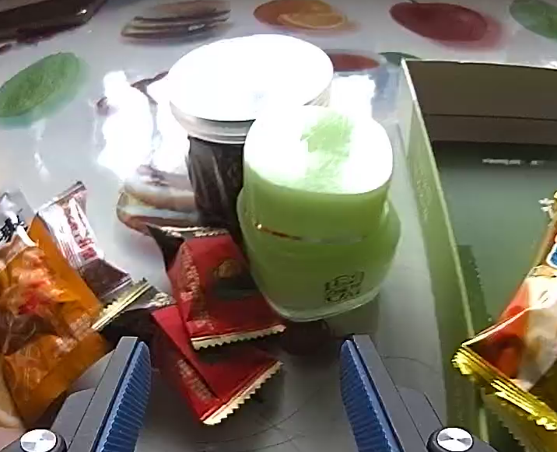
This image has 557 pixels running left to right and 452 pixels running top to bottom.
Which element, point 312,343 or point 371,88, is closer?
point 312,343

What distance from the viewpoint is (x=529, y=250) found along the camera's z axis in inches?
7.52

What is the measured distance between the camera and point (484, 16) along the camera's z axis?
0.354 m

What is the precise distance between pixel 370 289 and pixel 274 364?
0.144 ft

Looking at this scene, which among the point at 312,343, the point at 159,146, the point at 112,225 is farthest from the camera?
the point at 159,146

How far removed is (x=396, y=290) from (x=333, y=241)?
55mm

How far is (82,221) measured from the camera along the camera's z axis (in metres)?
0.199

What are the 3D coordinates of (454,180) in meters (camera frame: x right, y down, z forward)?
(0.086, -0.022, 0.221)

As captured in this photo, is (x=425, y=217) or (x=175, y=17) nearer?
(x=425, y=217)

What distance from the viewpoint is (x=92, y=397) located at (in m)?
0.090

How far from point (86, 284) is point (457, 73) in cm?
20.8

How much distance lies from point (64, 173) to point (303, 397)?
181 mm

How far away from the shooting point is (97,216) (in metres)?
0.225

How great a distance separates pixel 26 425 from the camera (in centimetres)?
15.3

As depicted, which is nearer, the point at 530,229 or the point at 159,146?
the point at 530,229

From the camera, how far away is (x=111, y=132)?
0.892ft

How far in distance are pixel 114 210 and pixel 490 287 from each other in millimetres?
177

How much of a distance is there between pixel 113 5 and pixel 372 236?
40.2 centimetres

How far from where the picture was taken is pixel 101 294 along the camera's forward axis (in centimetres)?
18.2

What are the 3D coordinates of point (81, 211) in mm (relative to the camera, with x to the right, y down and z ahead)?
(-91, -7, 208)

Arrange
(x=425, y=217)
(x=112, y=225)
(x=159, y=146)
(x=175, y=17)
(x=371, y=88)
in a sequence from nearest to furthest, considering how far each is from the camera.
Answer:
(x=425, y=217) < (x=112, y=225) < (x=159, y=146) < (x=371, y=88) < (x=175, y=17)

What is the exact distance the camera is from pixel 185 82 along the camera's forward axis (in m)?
0.191

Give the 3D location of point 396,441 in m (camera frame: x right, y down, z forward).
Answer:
(0.022, 0.039, 0.080)
